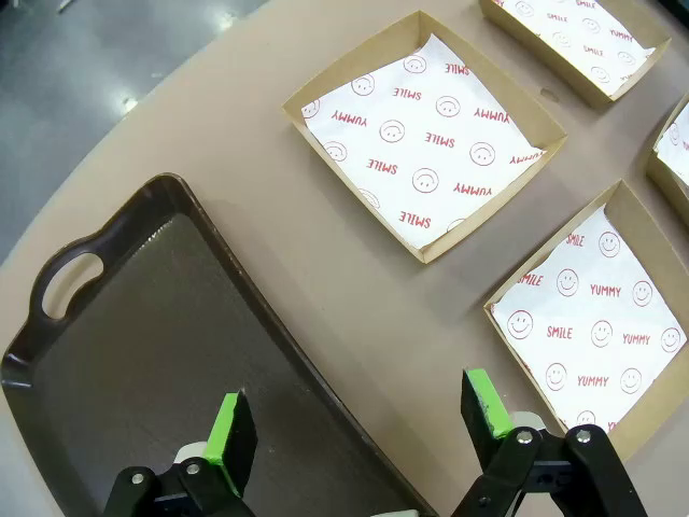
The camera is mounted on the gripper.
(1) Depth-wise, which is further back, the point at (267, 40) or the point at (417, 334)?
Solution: The point at (267, 40)
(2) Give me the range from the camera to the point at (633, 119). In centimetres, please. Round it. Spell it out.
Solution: Twenty-four centimetres
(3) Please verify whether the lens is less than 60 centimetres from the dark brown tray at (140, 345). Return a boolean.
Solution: True
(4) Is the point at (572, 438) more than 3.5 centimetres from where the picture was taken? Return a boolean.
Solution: True
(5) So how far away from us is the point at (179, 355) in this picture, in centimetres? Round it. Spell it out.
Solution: Twenty-six centimetres
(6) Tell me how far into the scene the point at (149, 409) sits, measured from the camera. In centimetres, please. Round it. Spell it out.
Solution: Twenty-five centimetres
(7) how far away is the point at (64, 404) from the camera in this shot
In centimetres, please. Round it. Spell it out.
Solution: Twenty-seven centimetres
